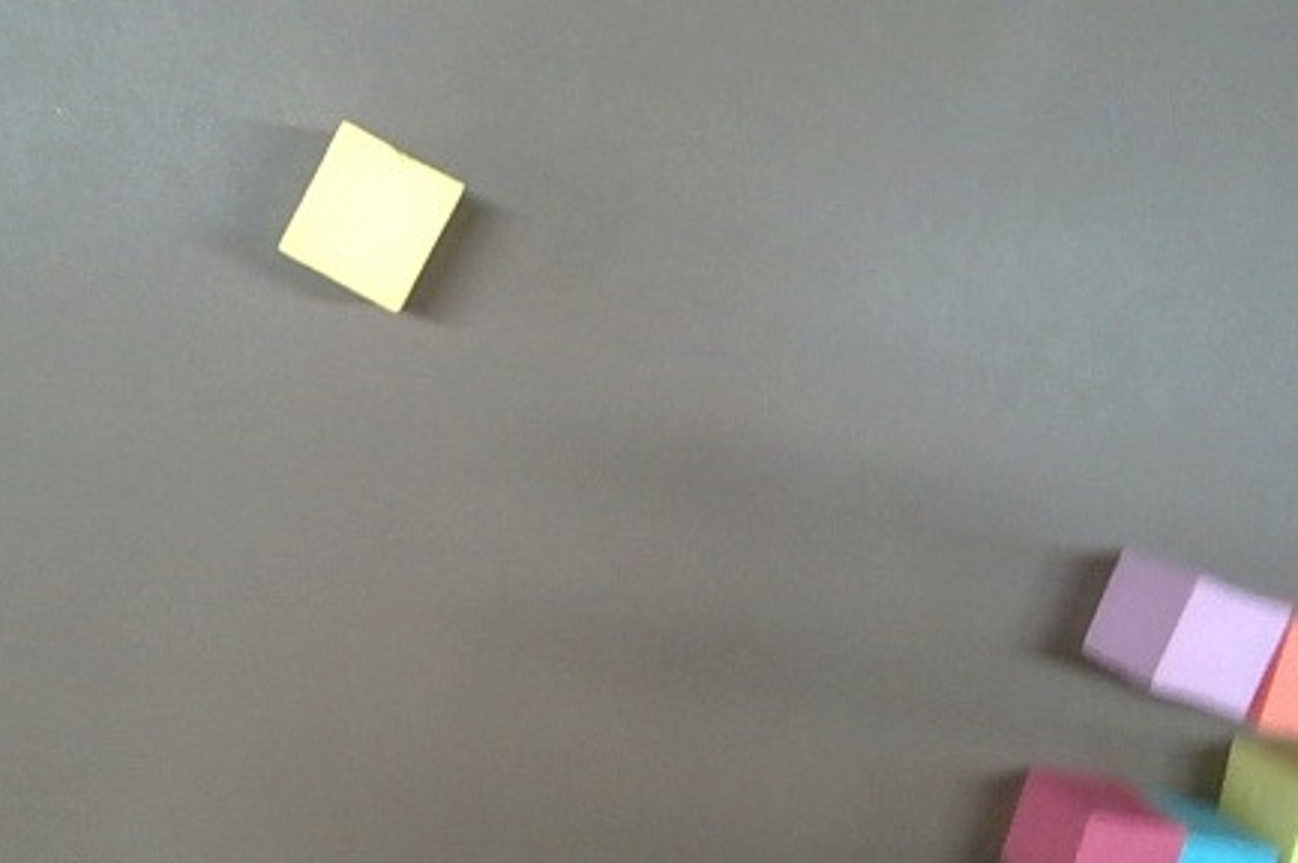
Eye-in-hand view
Q: To slide the pink block at <1089, 846> away from the centre of the photo, which side of it should I push, left or right?
A: left
Q: With y pointing up, when moving the mouse from the pink block at <1089, 846> to the yellow block at <376, 205>, is the vertical offset negative or positive?
A: positive
Q: Should the operator aim the camera further right or left to frame the yellow block at <376, 205> in the middle?
A: left
Q: After swapping the positions of the pink block at <1089, 846> and the yellow block at <376, 205> in an editor, which side of the yellow block at <376, 205> is the pink block at <1089, 846> on, left or right?
A: left
Q: Nudging the pink cube at <1176, 630> so it sits nearer the image's vertical centre line means moving it which way, right or left?
A: left
